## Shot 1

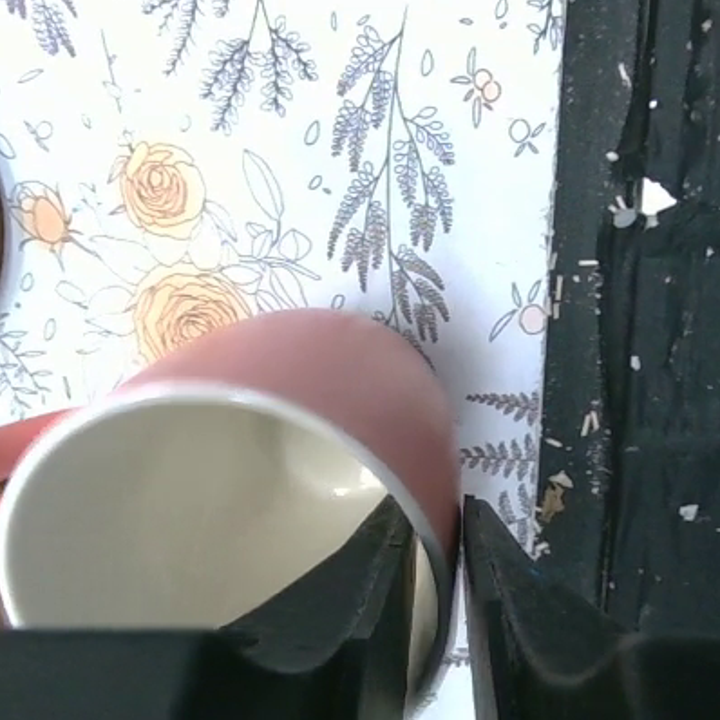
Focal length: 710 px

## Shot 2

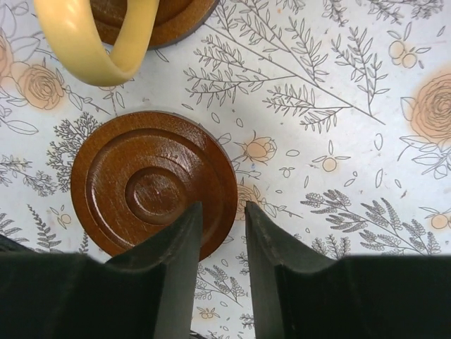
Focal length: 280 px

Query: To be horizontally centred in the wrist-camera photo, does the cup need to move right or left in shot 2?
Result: right
